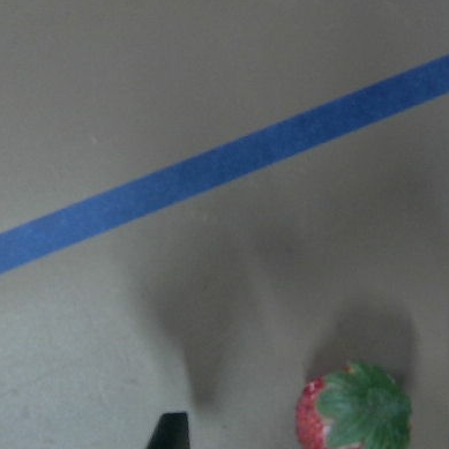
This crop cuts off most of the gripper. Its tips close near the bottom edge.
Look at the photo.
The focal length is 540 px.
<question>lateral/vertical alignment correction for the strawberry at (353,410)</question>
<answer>8 mm to the right, then 15 mm up</answer>
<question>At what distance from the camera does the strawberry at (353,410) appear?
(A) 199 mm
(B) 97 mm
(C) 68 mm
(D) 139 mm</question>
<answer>(D) 139 mm</answer>
